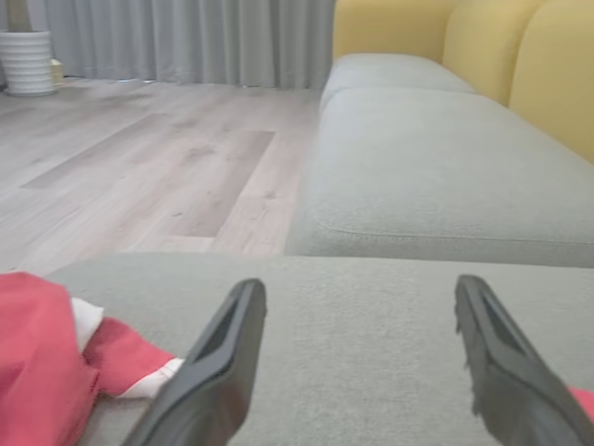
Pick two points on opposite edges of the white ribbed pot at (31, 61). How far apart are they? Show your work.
Physical size ~ 27.4 cm
Edges: (2, 64), (50, 60)
Size in pixels = sqrt((50 - 2)**2 + (64 - 60)**2) = 48 px
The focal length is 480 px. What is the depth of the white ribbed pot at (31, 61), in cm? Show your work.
Depth = focal length * physical size / size in pixels = 480 * 27.4 / 48 = 274.0 cm
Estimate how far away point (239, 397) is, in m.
0.08
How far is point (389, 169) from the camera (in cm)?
76.0
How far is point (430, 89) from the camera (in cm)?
164.4
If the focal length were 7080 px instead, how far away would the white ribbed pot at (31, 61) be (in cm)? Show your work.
Depth = focal length * physical size / size in pixels = 7080 * 27.4 / 48 = 4041.5 cm
